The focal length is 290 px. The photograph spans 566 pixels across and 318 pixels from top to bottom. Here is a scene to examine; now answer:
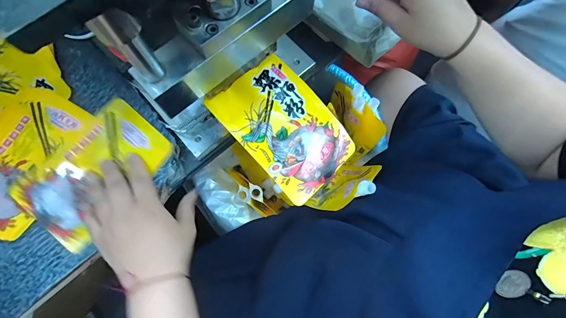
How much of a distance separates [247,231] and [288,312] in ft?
0.464

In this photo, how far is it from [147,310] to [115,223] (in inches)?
4.05

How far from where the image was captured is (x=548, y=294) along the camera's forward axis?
0.203m

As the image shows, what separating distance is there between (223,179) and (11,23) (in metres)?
0.449

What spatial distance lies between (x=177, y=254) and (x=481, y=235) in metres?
0.312

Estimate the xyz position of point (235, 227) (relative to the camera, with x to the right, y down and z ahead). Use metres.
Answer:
(-0.084, 0.120, 0.513)

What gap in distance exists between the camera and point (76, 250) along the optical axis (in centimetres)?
35.7

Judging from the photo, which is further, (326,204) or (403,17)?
(326,204)

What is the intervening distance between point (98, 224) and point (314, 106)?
29.3 centimetres

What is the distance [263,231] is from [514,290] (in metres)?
0.349

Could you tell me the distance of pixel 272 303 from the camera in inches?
18.10

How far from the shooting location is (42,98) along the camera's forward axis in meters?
0.402

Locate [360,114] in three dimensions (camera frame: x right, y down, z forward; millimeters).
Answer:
(147, -84, 556)

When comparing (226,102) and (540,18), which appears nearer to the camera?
(226,102)

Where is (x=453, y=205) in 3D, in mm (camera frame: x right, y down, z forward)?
(188, 52, 323)

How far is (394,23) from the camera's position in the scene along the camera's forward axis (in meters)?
0.342

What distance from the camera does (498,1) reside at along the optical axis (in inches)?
28.73

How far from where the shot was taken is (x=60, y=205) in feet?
1.205

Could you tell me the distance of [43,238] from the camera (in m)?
0.360

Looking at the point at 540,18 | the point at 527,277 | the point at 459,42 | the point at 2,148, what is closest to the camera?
the point at 527,277

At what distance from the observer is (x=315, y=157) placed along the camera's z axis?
1.161ft

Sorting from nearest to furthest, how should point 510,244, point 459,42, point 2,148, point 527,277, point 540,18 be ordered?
1. point 527,277
2. point 510,244
3. point 459,42
4. point 2,148
5. point 540,18

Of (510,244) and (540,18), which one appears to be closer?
(510,244)
